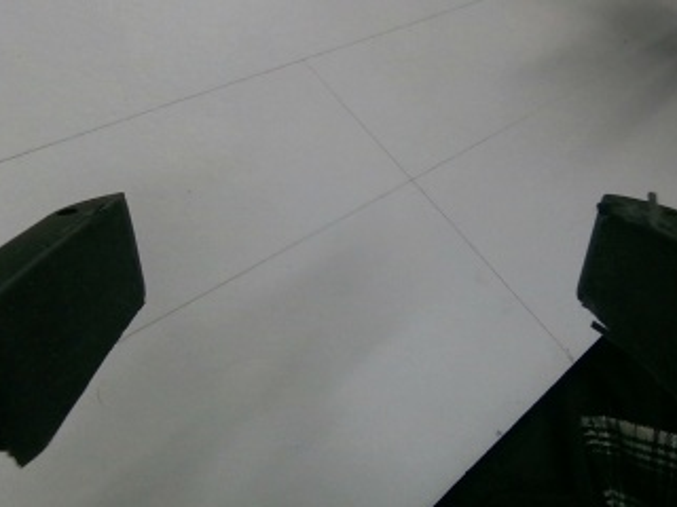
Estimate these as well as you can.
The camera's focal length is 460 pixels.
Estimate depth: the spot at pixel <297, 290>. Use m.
About 0.184 meters from the camera.
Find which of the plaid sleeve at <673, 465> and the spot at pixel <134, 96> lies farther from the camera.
The farther one is the spot at pixel <134, 96>.
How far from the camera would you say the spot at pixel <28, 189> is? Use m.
I'd estimate 0.179 meters.
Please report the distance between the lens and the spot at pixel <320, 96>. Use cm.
It's about 24.0 centimeters away.
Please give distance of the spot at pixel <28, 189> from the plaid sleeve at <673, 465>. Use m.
Around 0.274 meters.
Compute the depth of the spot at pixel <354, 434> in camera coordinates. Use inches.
Estimated at 6.4 inches.
